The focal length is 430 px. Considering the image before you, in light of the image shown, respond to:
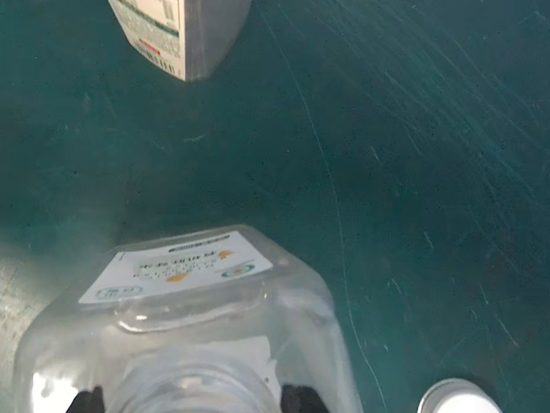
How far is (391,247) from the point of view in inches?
10.32

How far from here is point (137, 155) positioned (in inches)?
9.16

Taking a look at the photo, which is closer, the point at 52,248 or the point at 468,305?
the point at 52,248

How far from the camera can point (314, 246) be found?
0.253 m

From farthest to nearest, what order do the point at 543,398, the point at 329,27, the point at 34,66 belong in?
1. the point at 543,398
2. the point at 329,27
3. the point at 34,66

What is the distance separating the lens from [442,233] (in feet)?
0.878

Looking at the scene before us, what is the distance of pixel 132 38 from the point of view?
0.706ft

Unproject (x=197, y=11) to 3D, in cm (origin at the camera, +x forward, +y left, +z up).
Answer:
(15.4, 2.9, 6.8)

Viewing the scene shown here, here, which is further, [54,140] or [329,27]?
[329,27]

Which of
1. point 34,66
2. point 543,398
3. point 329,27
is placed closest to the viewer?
point 34,66

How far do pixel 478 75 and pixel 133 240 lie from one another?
8.42 inches

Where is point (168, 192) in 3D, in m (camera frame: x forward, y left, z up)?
(0.236, 0.061, 0.008)

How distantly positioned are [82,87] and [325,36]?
0.466 ft

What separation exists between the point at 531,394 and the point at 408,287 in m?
0.083

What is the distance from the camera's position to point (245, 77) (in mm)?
244

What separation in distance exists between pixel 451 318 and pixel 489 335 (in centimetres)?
2.2

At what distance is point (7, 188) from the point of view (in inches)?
8.58

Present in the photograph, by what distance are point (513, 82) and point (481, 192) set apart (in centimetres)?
6.2

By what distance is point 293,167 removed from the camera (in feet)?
0.822

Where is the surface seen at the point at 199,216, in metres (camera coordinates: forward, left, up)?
(0.240, 0.044, -0.004)

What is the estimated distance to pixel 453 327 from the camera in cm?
26.9

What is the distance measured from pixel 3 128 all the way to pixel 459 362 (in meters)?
0.282
